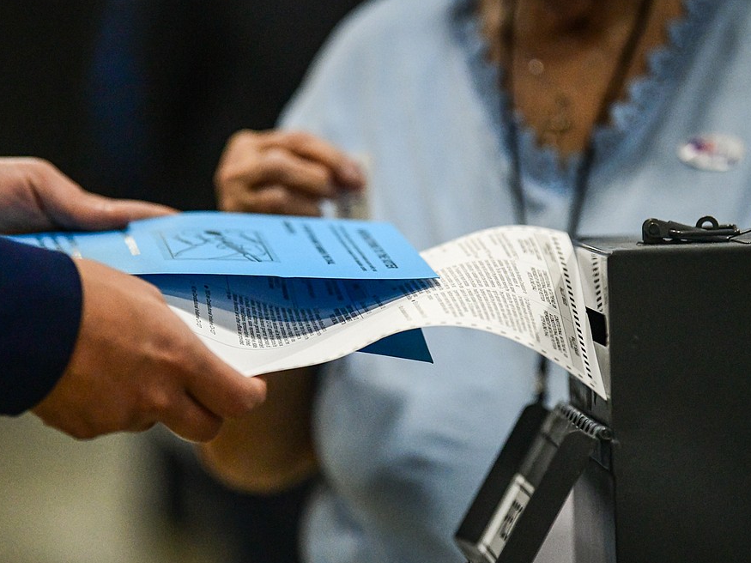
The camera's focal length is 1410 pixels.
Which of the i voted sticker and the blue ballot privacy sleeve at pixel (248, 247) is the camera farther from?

i voted sticker

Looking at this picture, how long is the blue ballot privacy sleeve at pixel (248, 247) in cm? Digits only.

27.0

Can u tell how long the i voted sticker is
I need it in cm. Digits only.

5.4

